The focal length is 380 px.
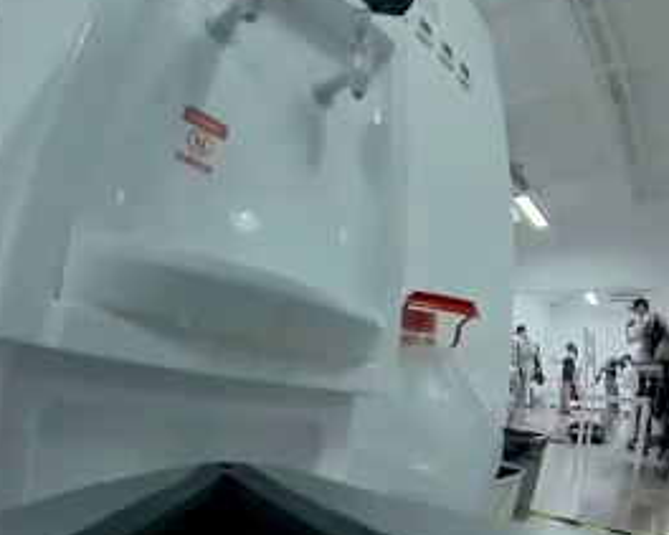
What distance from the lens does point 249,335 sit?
0.656 feet

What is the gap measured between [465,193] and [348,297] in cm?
94.9

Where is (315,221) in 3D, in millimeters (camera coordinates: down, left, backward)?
(-36, 14, -307)

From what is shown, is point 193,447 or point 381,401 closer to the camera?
point 193,447

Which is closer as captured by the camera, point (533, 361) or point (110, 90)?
point (110, 90)

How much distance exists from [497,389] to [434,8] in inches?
51.54

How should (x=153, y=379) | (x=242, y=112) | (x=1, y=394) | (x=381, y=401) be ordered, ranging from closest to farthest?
(x=1, y=394)
(x=153, y=379)
(x=242, y=112)
(x=381, y=401)

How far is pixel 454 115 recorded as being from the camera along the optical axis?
1195mm

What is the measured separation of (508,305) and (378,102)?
1182 millimetres

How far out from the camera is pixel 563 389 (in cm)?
557.1

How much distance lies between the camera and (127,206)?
0.633ft

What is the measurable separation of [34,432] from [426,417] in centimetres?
44.5

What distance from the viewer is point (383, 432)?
0.460 m

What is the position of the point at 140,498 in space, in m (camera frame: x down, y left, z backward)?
(0.058, 0.045, -0.077)

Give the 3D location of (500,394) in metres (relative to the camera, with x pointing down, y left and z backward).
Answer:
(0.418, -0.576, -1.283)

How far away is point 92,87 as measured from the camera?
159 millimetres

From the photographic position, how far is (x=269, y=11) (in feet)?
0.978

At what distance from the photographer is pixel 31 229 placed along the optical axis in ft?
0.435

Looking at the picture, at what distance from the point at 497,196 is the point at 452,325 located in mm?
989

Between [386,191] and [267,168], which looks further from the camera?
[386,191]

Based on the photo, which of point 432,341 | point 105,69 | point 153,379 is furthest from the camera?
point 432,341

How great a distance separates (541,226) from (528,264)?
0.646m

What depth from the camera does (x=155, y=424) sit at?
20.8cm
